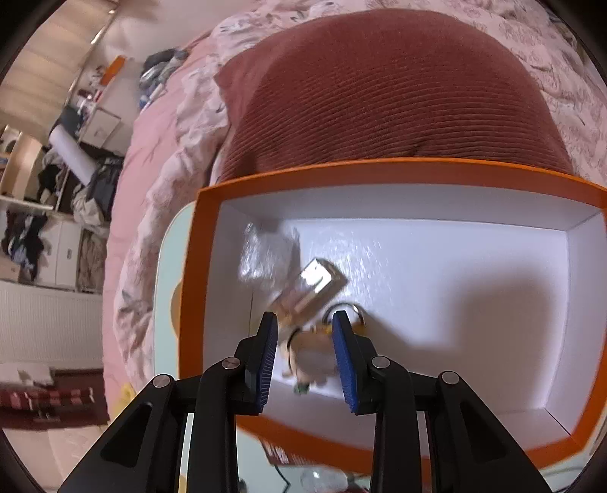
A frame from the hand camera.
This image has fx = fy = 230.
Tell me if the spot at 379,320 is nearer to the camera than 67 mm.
no
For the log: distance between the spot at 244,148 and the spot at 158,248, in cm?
25.8 cm
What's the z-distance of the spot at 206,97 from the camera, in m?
0.379 m
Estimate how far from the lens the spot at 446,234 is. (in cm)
12.1 cm
